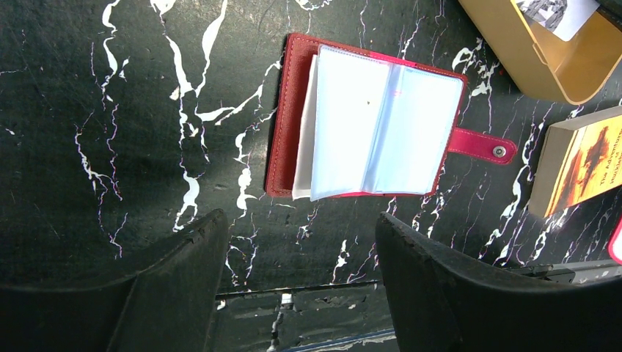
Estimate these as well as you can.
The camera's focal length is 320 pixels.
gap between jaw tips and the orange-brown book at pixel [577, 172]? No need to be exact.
The gap is 37 cm.

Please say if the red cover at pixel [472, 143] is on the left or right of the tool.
My answer: right.

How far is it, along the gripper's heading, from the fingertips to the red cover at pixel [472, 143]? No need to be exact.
Around 12 cm forward.

